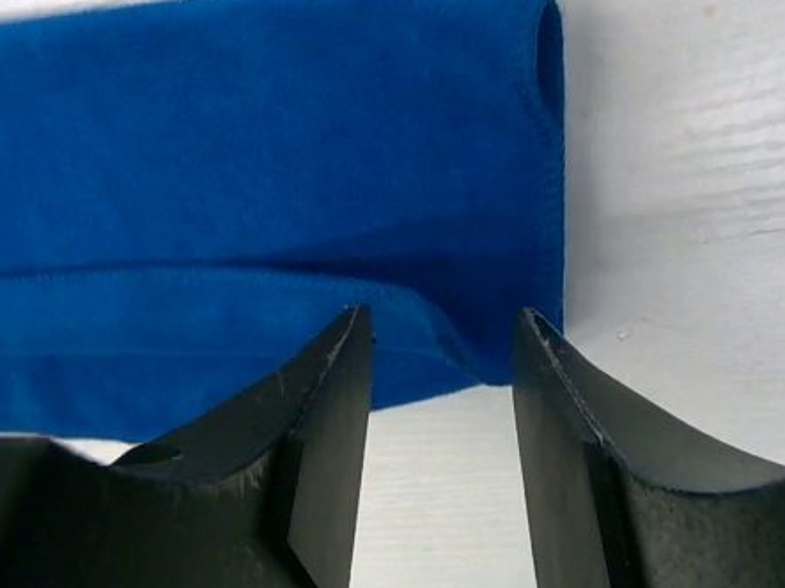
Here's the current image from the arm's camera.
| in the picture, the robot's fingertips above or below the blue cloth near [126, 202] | Below. |
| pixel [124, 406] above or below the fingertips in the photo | Below. |
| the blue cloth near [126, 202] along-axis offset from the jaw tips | 0.068 m. |
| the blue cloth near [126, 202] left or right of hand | Left. |
